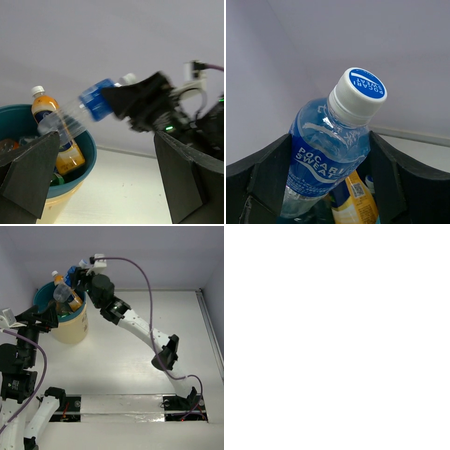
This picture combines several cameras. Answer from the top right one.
The depth of the spot at 333,91 is 12cm.
Along the camera's viewing axis, the spot at 368,26 is 45cm out.
The image puts the spot at 347,19 at a depth of 47cm.
